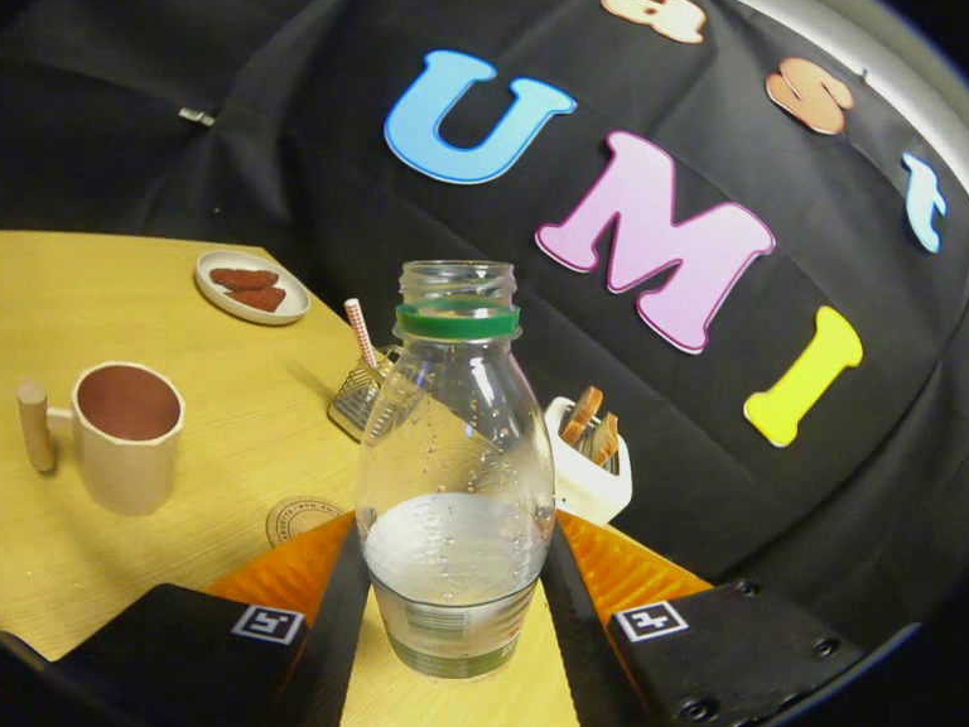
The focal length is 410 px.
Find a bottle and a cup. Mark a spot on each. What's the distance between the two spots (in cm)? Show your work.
Bottle: pixel (456, 463), depth ≈ 10.0 cm
Cup: pixel (125, 415), depth ≈ 23.1 cm
Gap in the image plane ≈ 25.0 cm
Depth gap = 23.1 − 10.0 = 13.1 cm
Total distance = √(gap in the image plane² + depth gap²) = √(25.0² + 13.1²) = 28.2 cm
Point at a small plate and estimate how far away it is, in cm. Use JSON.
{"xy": [221, 258], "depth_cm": 64.0}
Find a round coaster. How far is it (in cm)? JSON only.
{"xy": [299, 514], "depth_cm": 30.8}
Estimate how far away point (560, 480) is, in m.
0.344
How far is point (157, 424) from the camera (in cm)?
23.9
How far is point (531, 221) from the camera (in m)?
0.648
